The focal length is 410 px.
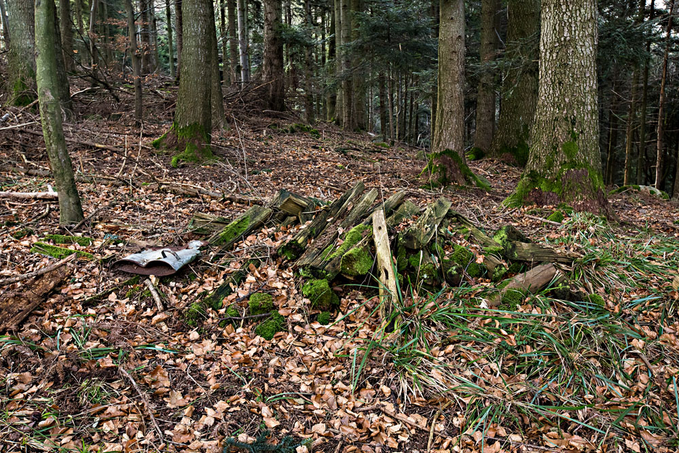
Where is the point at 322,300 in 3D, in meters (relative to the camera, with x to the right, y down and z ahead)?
(-0.18, 0.76, 4.21)

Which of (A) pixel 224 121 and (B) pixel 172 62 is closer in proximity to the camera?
(A) pixel 224 121

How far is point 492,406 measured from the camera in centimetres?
312

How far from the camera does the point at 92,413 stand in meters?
2.92

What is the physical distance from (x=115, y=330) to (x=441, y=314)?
2985mm

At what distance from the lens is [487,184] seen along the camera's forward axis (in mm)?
8961

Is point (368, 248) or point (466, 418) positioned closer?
point (466, 418)

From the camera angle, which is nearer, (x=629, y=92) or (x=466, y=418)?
(x=466, y=418)

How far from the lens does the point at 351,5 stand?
1520cm

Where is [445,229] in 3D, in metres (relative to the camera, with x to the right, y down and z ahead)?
(1.25, 0.03, 4.86)

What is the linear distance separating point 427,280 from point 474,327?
0.68 m

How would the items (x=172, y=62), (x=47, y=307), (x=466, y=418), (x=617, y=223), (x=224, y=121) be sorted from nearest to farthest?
(x=466, y=418), (x=47, y=307), (x=617, y=223), (x=224, y=121), (x=172, y=62)

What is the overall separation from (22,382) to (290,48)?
14345 mm

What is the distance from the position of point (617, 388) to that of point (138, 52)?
11.4 metres

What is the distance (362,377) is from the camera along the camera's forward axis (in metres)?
3.44

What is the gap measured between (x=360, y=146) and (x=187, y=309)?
9.59m

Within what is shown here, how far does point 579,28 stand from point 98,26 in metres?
21.1

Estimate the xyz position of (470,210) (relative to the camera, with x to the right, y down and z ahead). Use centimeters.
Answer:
(212, -26, 669)

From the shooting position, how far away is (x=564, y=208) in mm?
6367

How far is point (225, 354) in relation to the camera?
3.71m

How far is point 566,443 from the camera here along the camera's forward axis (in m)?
2.88

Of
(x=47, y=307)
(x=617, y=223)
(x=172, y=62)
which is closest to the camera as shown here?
(x=47, y=307)

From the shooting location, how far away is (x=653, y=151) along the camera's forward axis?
78.0 ft
